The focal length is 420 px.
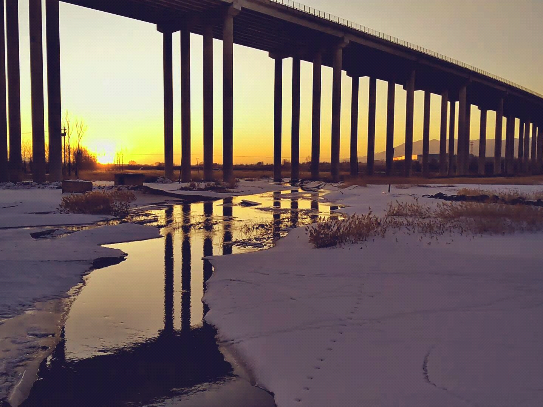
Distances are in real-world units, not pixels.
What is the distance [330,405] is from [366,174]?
6535cm

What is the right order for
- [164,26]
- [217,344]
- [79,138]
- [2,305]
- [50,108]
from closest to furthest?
[217,344] < [2,305] < [50,108] < [164,26] < [79,138]

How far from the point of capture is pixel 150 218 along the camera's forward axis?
17.6m

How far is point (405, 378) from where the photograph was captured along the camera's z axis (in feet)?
12.5

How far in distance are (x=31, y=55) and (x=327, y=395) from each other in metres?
35.2

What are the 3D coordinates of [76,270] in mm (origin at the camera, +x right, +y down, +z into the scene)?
(-4065, 1390, 8529)

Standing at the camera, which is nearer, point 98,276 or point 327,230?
point 98,276

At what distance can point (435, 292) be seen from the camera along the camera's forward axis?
20.8 feet

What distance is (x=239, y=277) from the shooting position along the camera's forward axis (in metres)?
7.76

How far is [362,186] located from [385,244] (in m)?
27.5

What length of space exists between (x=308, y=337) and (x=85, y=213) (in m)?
15.4

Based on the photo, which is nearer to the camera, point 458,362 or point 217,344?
point 458,362

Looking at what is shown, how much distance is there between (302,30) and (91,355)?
1936 inches

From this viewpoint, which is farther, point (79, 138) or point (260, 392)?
point (79, 138)

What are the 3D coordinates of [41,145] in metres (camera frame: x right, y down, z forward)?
(-18.33, -4.59, 32.56)

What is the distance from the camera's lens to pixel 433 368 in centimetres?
395

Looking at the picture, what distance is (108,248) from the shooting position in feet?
35.4

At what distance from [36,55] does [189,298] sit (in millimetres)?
31820

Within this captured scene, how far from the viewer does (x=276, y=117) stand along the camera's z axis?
5482cm

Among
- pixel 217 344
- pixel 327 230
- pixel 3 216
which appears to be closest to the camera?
pixel 217 344

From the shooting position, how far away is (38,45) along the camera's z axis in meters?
30.9

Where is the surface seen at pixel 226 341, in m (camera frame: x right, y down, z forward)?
(-0.55, 1.66, 5.01)

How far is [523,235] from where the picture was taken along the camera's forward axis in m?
11.0
